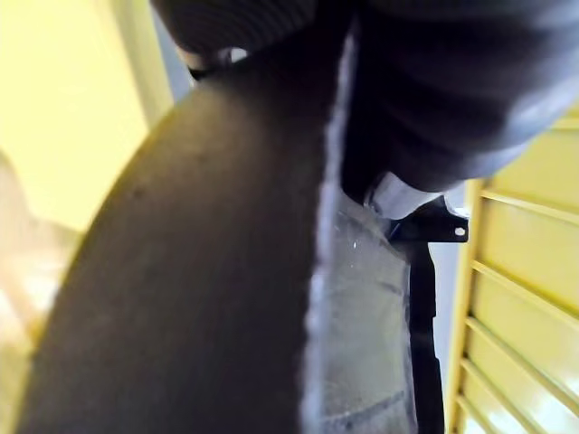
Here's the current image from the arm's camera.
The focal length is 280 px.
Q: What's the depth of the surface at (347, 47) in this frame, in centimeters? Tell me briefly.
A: Maybe 5.4 cm.
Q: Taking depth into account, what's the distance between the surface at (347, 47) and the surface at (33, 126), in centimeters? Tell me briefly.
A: Estimated: 20.7 cm.
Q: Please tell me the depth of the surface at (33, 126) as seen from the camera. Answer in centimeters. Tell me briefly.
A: Looks like 16.9 cm.
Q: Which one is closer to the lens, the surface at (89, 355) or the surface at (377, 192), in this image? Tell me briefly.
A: It's the surface at (89, 355).
